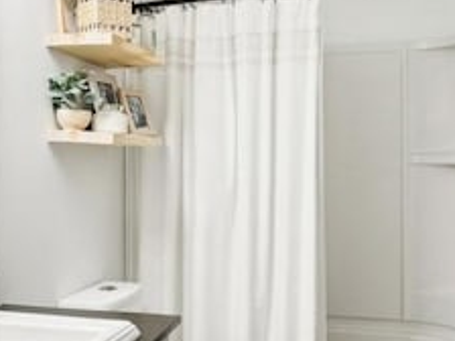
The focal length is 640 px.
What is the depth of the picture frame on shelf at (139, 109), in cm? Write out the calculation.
Edge pixels: (132, 91), (141, 131)
Actual size ≈ 16.5 cm
Apparent size = √((141 − 132)² + (131 − 91)²) = 41 px
Depth = focal length × actual size / apparent size = 640 × 16.5 / 41 = 257.6 cm
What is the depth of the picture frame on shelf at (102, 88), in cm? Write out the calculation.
Edge pixels: (94, 70), (100, 110)
Actual size ≈ 15.2 cm
Apparent size = √((100 − 94)² + (110 − 70)²) = 40 px
Depth = focal length × actual size / apparent size = 640 × 15.2 / 40 = 243.2 cm
